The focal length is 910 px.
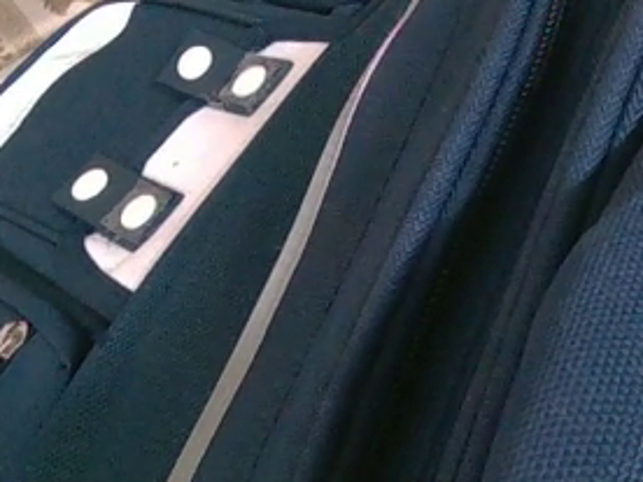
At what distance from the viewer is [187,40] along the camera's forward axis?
376 mm

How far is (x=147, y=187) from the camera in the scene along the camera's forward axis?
334 mm

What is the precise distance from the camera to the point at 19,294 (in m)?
0.34

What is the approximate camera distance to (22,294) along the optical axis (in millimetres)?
343

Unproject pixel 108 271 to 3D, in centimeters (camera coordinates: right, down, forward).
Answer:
(-7.1, 1.1, 32.1)

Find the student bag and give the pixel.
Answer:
(280, 341)

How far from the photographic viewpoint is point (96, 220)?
0.33m

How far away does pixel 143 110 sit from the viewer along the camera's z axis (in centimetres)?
36.1

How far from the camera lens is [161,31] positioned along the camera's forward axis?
0.39m

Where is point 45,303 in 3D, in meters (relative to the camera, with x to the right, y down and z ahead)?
(-0.096, 0.023, 0.336)

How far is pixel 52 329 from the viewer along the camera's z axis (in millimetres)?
324

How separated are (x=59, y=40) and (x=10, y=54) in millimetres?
162
